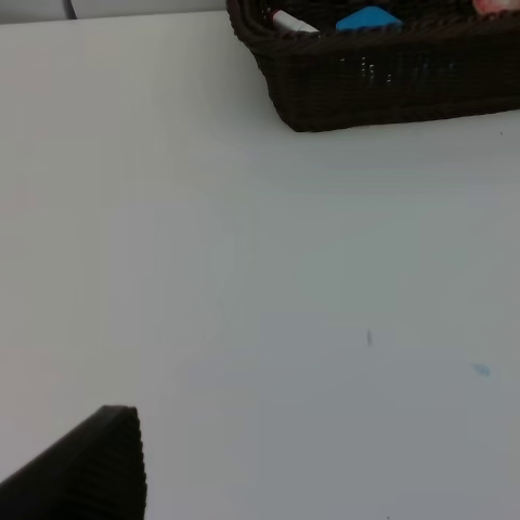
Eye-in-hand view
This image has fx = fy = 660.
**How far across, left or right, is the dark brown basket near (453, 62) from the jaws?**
Right by 84 millimetres.

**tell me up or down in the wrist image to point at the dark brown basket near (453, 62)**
Up.

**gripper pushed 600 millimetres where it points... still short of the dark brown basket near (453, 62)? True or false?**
False.

